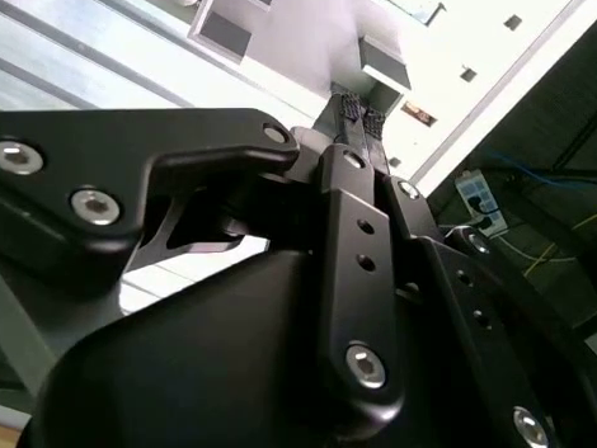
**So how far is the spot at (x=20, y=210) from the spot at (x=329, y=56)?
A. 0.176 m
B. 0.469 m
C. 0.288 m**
C.

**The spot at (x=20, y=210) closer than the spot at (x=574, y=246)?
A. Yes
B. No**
A.

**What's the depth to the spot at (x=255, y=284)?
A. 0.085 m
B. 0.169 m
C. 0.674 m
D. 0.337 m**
A.

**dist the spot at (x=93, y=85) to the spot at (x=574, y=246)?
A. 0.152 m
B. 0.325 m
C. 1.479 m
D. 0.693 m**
C.

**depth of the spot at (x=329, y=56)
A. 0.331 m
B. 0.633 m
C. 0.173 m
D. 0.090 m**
A.

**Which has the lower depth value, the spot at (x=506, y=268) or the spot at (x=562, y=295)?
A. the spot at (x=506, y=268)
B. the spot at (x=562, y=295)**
A.

